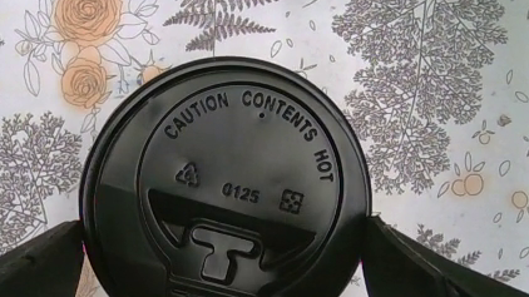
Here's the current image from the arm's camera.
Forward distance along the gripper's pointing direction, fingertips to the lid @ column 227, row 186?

Approx. 7 millimetres.

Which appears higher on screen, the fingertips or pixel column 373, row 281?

The fingertips.

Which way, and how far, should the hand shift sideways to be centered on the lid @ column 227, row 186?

2 millimetres to the right.

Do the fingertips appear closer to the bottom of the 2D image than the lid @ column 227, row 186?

Yes.

